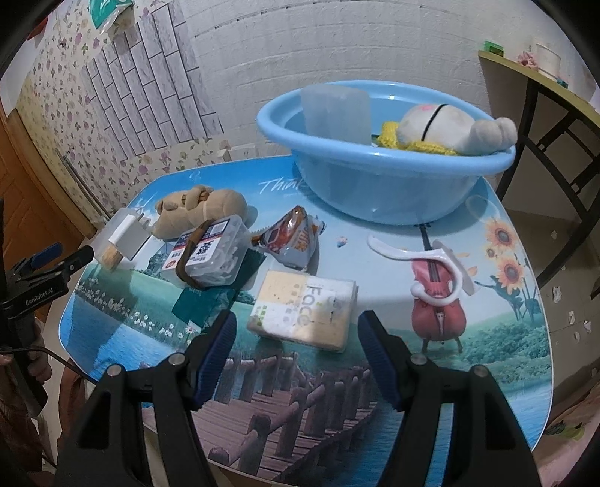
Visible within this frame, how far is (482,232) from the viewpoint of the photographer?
0.570 ft

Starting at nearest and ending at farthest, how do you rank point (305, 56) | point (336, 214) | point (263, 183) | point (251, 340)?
point (251, 340), point (336, 214), point (263, 183), point (305, 56)

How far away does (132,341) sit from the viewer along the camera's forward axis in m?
0.164

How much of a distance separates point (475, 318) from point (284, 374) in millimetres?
145

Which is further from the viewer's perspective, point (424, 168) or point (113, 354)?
point (113, 354)

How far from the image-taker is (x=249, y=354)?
14.6 cm

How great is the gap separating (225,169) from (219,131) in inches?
21.18

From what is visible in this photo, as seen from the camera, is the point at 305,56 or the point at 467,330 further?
the point at 305,56

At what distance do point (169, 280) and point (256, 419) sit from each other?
13.3cm

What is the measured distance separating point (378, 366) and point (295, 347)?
7.5 cm

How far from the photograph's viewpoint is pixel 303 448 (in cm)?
10.2

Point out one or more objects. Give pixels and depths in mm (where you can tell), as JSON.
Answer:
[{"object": "labelled plastic box", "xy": [212, 255], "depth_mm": 147}, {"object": "snack packet", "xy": [293, 236], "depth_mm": 173}, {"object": "blue basin", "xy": [375, 180], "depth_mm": 143}, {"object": "dark-framed shelf table", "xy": [530, 103]}, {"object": "clear cup", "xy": [336, 112]}, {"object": "white plush toy", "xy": [443, 127], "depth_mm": 124}]

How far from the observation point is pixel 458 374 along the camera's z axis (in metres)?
0.062

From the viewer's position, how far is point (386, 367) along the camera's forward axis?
0.074 m

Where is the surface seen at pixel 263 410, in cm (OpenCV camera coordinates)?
(-2.1, 10.0, 12.1)

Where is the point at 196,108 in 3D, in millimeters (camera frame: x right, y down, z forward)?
(-358, -518, 643)

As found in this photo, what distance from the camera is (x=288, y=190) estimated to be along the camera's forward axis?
0.843 feet

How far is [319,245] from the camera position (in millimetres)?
197
